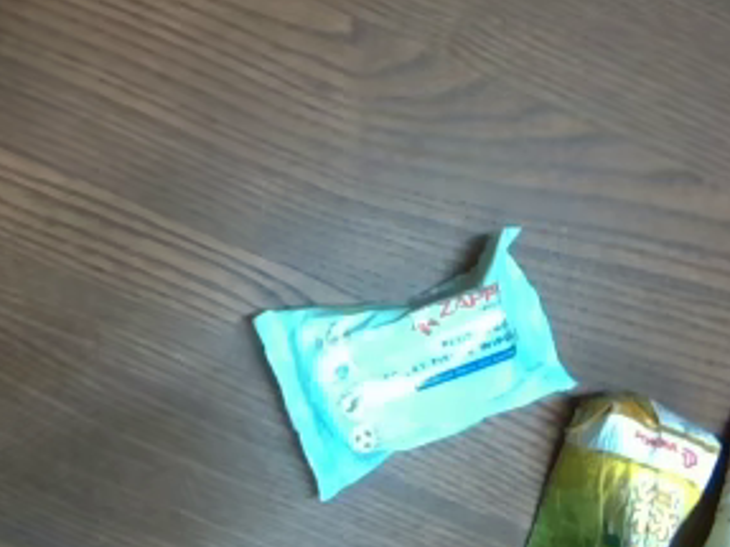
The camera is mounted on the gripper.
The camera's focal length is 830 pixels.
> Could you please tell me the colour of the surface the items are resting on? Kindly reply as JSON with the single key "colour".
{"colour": "brown"}
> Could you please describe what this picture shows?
A light teal plastic packet lies on a wood-grain surface, with a crumpled, shiny gold and green package partly visible at the lower right.
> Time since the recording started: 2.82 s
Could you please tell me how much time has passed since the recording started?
2.82 seconds have passed since the recording started.
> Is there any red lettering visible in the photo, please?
Yes, there is red lettering visible in the photo.
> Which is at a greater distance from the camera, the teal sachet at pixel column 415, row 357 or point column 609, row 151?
Point column 609, row 151
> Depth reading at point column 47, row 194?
357 mm
